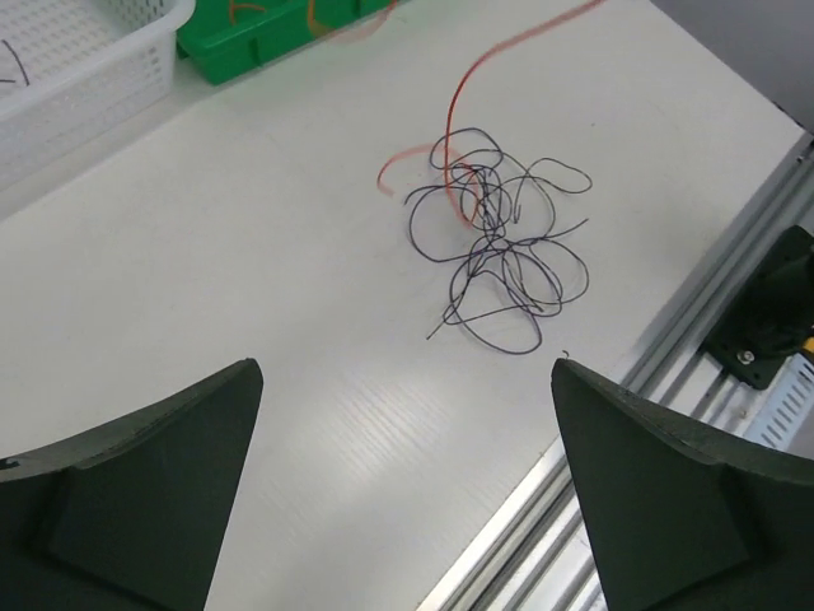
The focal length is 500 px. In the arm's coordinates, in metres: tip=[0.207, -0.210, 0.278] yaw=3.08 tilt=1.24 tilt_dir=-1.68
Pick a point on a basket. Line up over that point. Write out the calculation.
Basket: at (83, 63)
Spot straight below the gripper: (359, 447)
Offset right in the picture ≈ -0.208 m
Offset up in the picture ≈ 0.248 m
Picture right, in the arm's axes = (cos(yaw), sin(yaw)) = (cos(3.08), sin(3.08)) = (-0.998, 0.062)
Picture up, in the arm's axes = (-sin(yaw), cos(yaw)) = (-0.062, -0.998)
Move = offset right * picture right + offset up * picture up = -0.208 * (-0.998, 0.062) + 0.248 * (-0.062, -0.998) = (0.192, -0.260) m
Target = tip + move = (0.207, -0.210) + (0.192, -0.260) = (0.399, -0.470) m
Distance to move = sqrt(0.192^2 + (-0.260)^2) = 0.323 m
Lined up before moving (within 0.02 m)? 0.323 >= 0.02, so no
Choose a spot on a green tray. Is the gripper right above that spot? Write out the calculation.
Green tray: at (224, 50)
Spot straight below the gripper: (359, 447)
Offset right in the picture ≈ -0.134 m
Offset up in the picture ≈ 0.332 m
Picture right, in the arm's axes = (cos(yaw), sin(yaw)) = (cos(3.08), sin(3.08)) = (-0.998, 0.062)
Picture up, in the arm's axes = (-sin(yaw), cos(yaw)) = (-0.062, -0.998)
Move = offset right * picture right + offset up * picture up = -0.134 * (-0.998, 0.062) + 0.332 * (-0.062, -0.998) = (0.113, -0.340) m
Target = tip + move = (0.207, -0.210) + (0.113, -0.340) = (0.320, -0.550) m
Distance to move = sqrt(0.113^2 + (-0.340)^2) = 0.358 m
Lined up (within 0.02 m)? 0.358 >= 0.02, so no
